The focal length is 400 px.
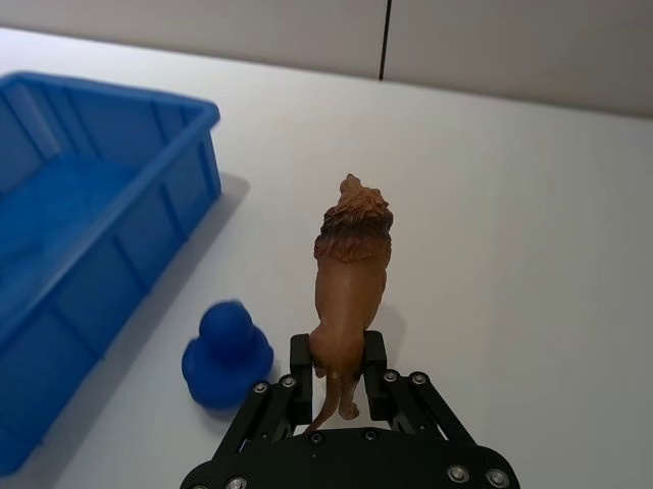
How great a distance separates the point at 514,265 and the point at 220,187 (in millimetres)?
225

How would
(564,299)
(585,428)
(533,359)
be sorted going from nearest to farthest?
(585,428) < (533,359) < (564,299)

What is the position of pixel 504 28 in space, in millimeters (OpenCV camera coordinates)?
(177, -215, 393)

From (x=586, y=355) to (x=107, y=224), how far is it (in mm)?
271

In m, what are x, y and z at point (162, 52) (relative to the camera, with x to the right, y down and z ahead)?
(-0.200, -0.238, 0.492)

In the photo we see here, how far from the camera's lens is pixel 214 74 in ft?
1.50

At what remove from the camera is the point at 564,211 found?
0.31 m

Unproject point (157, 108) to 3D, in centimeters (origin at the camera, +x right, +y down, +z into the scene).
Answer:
(-11.9, -9.8, 28.5)

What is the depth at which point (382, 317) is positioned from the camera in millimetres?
246

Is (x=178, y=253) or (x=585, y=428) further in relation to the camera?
(x=178, y=253)

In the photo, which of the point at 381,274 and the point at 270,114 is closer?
the point at 381,274

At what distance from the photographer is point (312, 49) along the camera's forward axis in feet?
1.50

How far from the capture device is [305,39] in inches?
17.81

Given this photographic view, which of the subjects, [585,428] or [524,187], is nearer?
[585,428]

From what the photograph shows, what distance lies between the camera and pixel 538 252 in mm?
283

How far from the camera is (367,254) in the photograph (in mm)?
167

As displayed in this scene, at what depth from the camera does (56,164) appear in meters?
0.34

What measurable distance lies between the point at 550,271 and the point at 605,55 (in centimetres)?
26.0

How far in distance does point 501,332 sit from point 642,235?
0.505ft

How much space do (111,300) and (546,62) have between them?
444 millimetres

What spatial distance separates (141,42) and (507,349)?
1.772ft

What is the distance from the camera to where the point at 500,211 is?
313 millimetres

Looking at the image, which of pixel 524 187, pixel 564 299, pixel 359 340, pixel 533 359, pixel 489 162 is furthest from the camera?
pixel 489 162
